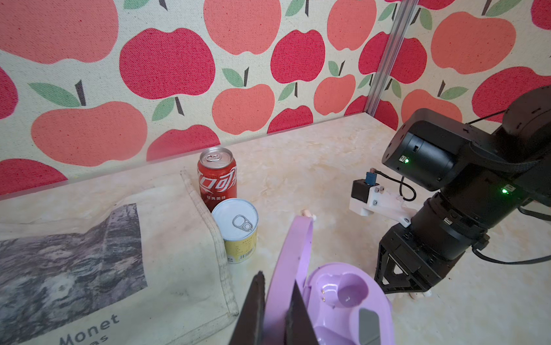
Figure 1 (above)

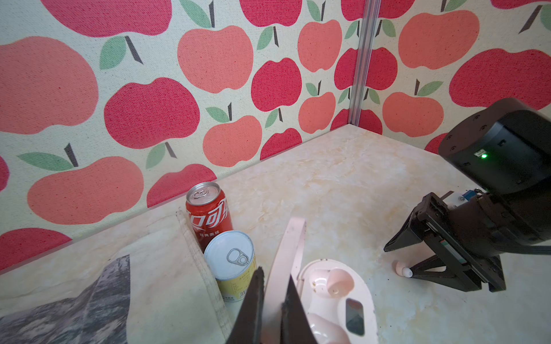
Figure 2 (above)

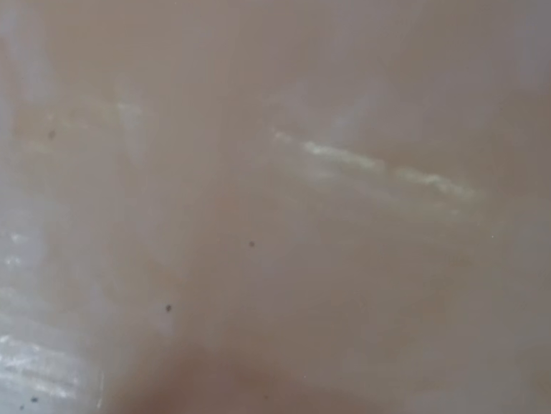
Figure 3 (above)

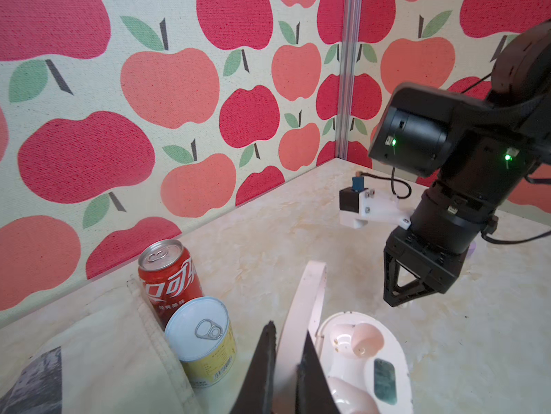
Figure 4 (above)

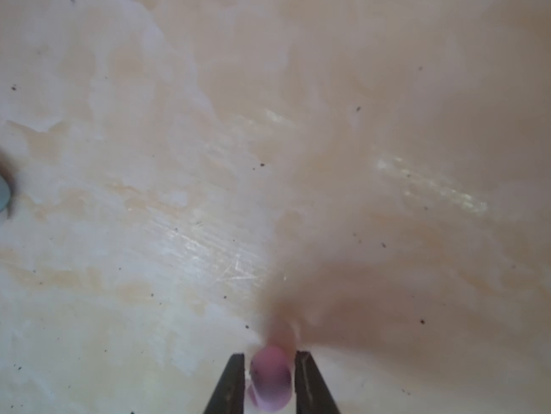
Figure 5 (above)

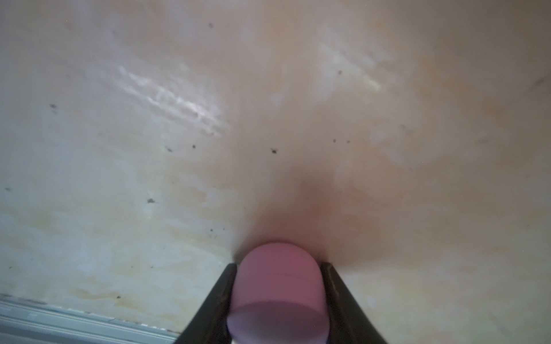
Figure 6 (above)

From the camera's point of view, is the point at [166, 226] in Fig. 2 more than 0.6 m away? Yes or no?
No.

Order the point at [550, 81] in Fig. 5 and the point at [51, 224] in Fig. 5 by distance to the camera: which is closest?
The point at [550, 81] in Fig. 5.

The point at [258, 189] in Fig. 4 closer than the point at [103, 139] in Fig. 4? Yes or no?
No.

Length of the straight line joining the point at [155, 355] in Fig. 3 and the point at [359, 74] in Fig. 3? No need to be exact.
0.05 m.

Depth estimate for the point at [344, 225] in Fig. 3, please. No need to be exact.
0.08 m.

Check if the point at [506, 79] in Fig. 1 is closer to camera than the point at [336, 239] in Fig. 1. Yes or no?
No.

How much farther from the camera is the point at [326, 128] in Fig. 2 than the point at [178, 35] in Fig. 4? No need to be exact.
0.34 m.

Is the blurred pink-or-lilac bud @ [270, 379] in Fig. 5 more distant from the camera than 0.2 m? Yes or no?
No.

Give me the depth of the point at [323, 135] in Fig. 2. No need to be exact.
0.78 m.

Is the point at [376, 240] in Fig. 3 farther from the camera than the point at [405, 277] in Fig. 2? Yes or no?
No.

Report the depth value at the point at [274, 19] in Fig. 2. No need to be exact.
0.50 m.

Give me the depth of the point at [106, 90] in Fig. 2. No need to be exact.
0.36 m.

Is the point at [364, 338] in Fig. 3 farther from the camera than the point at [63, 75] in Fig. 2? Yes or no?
No.

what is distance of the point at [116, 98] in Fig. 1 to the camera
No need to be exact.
0.43 m.

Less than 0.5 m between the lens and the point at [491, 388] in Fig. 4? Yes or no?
Yes.

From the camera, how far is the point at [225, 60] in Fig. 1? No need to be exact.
0.50 m.

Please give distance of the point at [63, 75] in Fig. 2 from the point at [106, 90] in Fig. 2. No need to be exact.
0.06 m.

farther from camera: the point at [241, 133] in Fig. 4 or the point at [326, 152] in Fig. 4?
The point at [326, 152] in Fig. 4.

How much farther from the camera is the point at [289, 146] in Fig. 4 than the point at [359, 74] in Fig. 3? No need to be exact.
0.63 m.

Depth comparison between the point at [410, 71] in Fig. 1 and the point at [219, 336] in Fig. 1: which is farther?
The point at [410, 71] in Fig. 1.

